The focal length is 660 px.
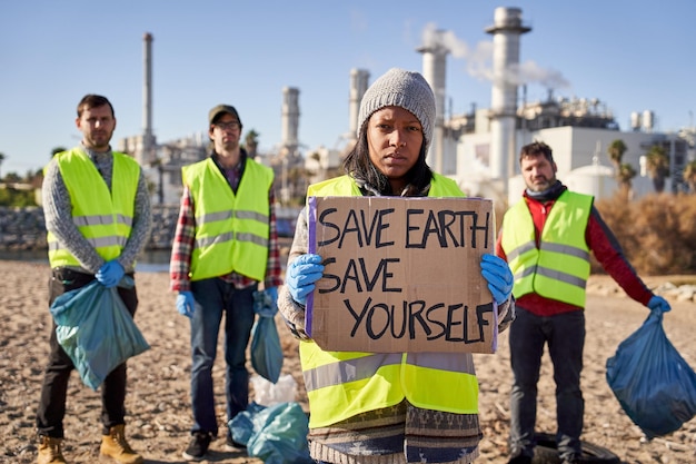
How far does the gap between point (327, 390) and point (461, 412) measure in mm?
443

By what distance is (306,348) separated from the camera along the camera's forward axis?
2.26m

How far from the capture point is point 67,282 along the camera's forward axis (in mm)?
3756

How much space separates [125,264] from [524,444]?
2.64 m

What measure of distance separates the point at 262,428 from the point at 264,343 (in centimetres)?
60

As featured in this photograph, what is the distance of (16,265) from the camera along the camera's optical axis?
1886cm

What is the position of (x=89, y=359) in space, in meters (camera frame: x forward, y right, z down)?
(3.59, -1.41, 0.70)

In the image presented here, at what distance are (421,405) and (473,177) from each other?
157 feet

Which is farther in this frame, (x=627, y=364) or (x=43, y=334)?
(x=43, y=334)

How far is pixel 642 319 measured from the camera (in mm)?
11898

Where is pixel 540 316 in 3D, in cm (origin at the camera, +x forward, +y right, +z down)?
(400, 117, 51)

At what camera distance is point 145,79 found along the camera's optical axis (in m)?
79.2

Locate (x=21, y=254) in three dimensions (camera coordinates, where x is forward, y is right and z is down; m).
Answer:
(35.72, -17.68, 1.20)

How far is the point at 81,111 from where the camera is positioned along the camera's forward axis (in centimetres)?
387

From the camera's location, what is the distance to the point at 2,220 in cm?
4478

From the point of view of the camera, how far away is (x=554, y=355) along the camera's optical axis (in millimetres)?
3982

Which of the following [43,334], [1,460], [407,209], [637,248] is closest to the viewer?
[407,209]

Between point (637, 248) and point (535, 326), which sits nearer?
point (535, 326)

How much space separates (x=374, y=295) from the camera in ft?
6.79

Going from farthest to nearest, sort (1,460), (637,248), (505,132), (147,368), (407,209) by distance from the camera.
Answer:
(505,132), (637,248), (147,368), (1,460), (407,209)

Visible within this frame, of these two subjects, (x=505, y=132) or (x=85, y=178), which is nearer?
(x=85, y=178)

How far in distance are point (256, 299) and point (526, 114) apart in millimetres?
60934

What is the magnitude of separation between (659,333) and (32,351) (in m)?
5.44
